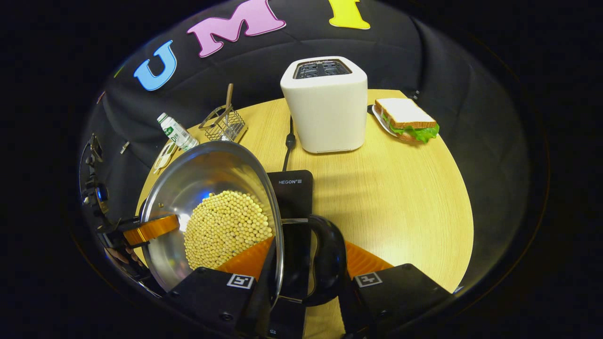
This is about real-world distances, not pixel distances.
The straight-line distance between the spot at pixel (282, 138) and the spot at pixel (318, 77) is 8.3in.
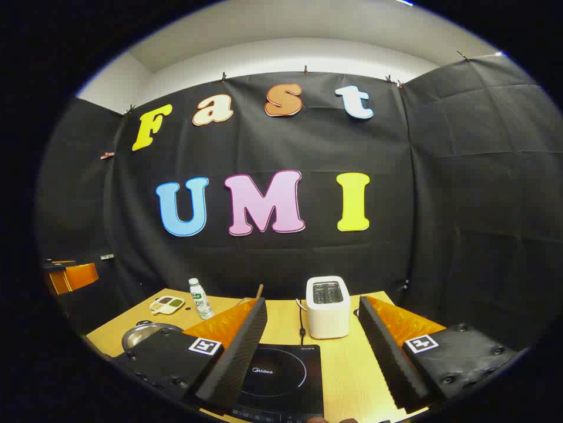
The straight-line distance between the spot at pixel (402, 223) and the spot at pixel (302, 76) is 49.9in.
